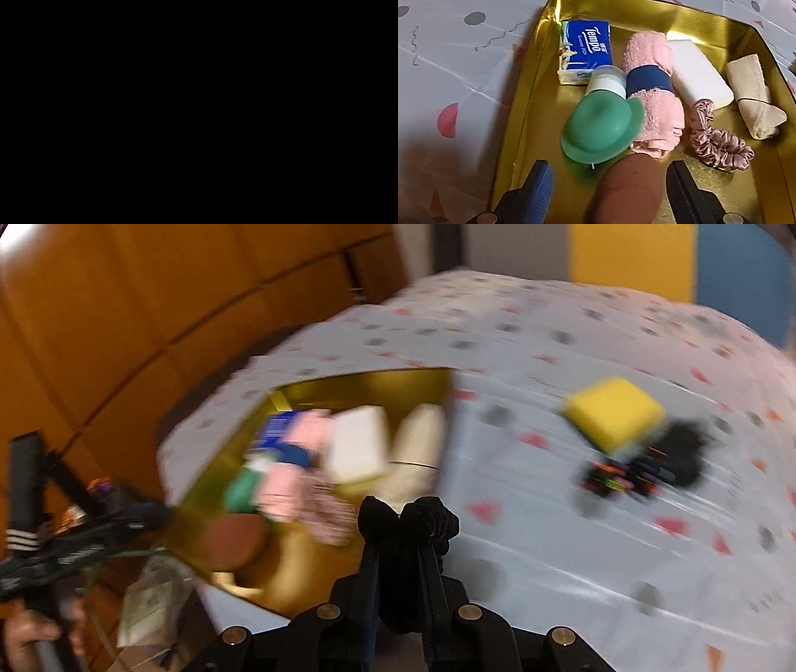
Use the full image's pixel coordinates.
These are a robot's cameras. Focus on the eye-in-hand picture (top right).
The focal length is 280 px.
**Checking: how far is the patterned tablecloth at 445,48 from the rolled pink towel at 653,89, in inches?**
I'd say 9.4 in.

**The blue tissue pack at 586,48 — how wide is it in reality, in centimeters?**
Around 5.2 cm across.

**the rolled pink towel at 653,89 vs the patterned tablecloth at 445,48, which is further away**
The patterned tablecloth, by depth.

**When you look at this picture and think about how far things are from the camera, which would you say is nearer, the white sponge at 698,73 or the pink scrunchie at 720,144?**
The nearer one is the pink scrunchie.

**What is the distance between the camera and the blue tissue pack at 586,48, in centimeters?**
Approximately 27.2 cm.

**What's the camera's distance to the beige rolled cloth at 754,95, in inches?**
Roughly 11.2 in.

